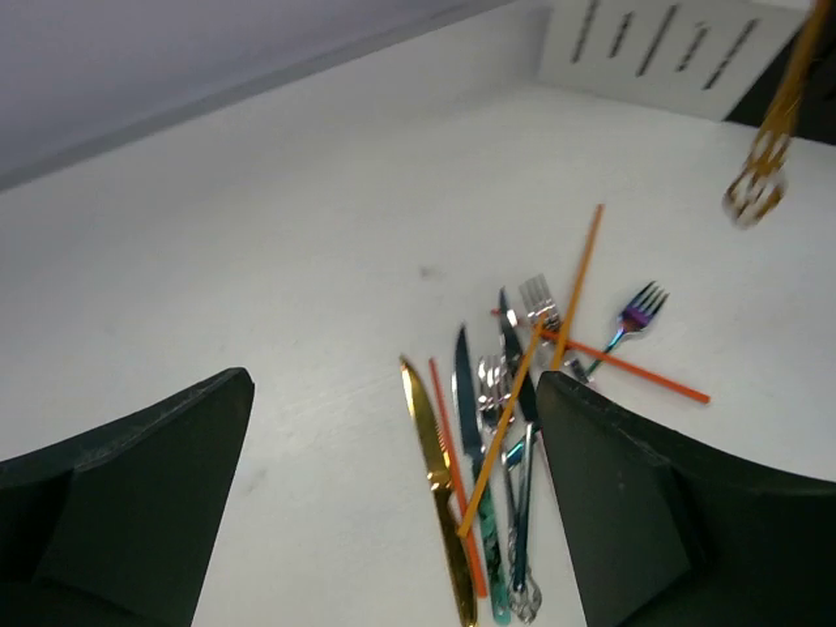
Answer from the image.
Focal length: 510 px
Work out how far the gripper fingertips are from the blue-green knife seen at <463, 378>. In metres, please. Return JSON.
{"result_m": 0.289}
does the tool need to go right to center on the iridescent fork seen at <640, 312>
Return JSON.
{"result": true}
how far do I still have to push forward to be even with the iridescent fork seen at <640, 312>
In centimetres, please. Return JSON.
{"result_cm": 20.0}
